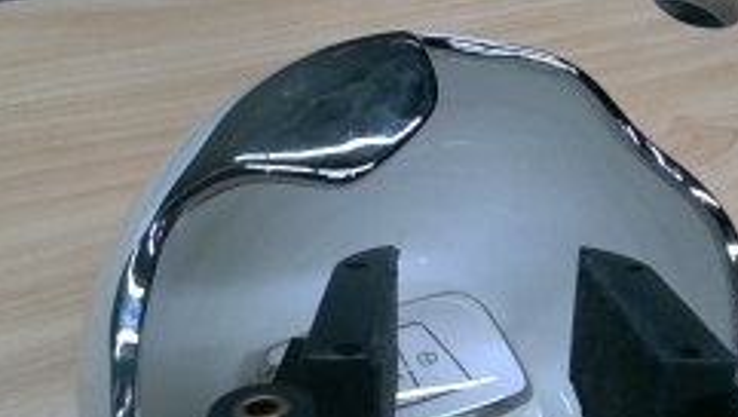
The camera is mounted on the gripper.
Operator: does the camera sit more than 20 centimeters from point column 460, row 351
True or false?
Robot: false
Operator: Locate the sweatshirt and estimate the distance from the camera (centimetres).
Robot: I don't see the sweatshirt anywhere in the frame.
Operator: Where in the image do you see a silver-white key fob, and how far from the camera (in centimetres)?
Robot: column 457, row 366, 17 centimeters
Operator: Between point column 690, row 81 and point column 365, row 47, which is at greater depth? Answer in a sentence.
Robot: Of point column 690, row 81 and point column 365, row 47, the one sitting further away is point column 690, row 81.
